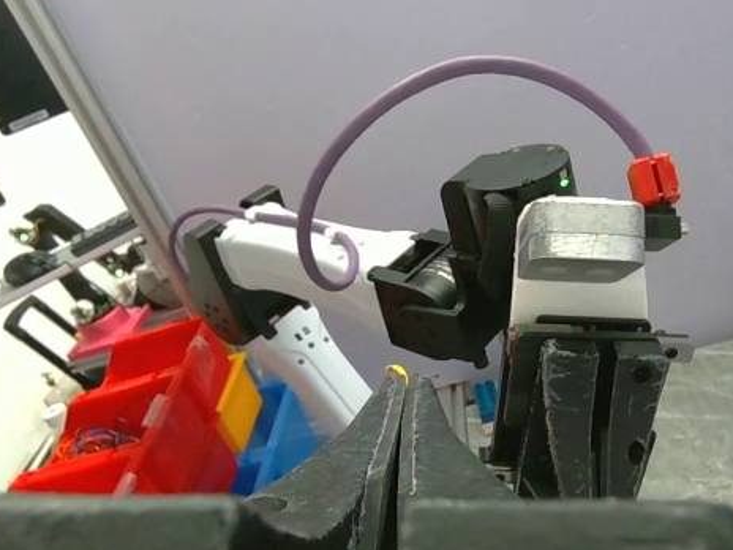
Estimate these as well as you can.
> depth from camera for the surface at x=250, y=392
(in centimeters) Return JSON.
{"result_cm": 83.1}
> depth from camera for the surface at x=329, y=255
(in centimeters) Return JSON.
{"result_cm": 44.9}
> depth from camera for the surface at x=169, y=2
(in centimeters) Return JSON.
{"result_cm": 71.1}
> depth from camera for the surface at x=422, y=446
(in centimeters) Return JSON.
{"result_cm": 9.6}
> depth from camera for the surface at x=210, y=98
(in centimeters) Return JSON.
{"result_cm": 75.7}
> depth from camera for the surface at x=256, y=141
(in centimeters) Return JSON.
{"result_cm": 77.6}
